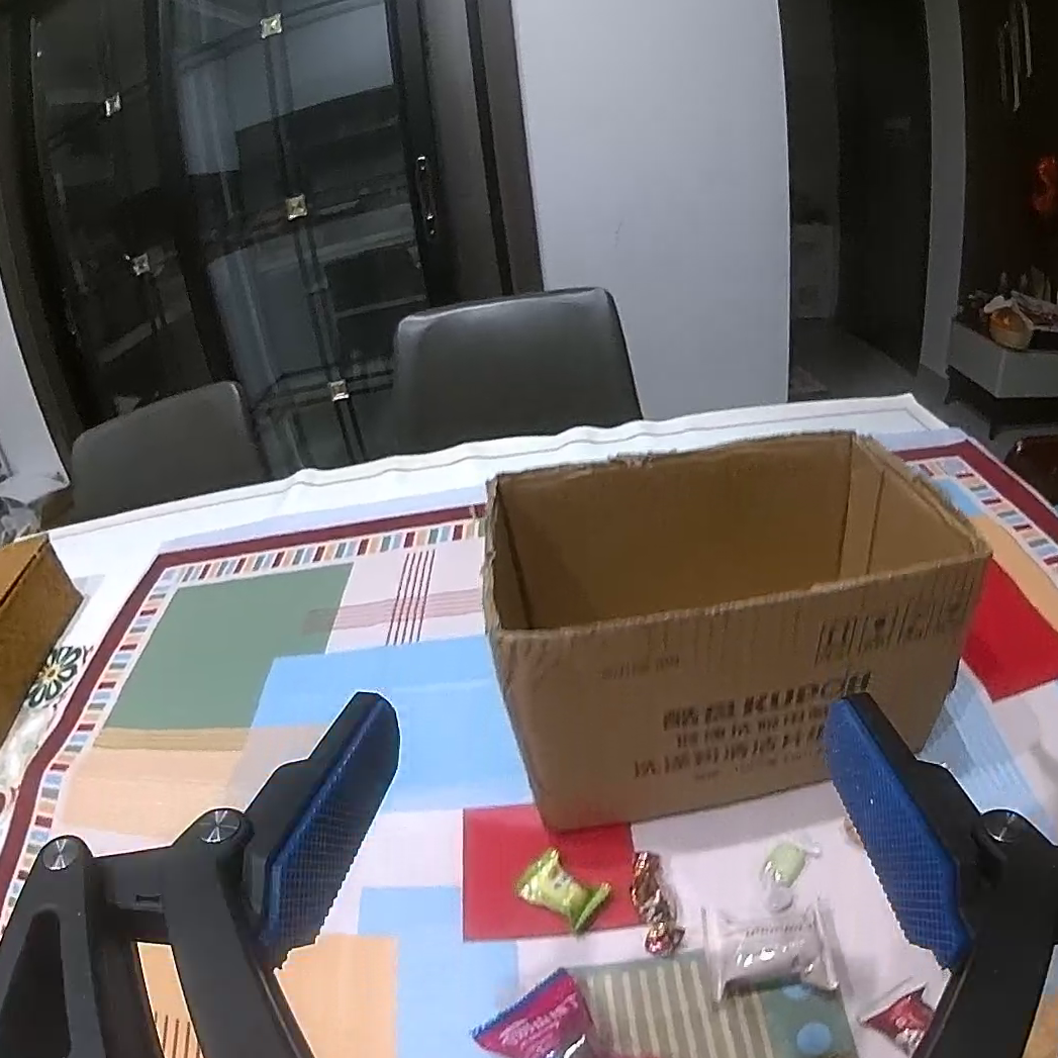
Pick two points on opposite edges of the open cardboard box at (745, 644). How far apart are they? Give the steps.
True size ≈ 20.5 cm
Edge pixels: (718, 445), (766, 795)
Apparent size = √((766 − 718)² + (795 − 445)²) = 353 px
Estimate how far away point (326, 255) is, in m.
1.323
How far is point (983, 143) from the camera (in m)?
1.785
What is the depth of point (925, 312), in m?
2.484
